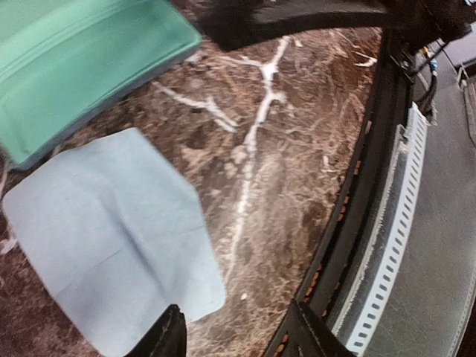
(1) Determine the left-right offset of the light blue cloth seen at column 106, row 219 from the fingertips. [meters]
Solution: left by 0.08
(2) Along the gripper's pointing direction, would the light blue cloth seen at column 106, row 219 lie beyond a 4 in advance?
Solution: no
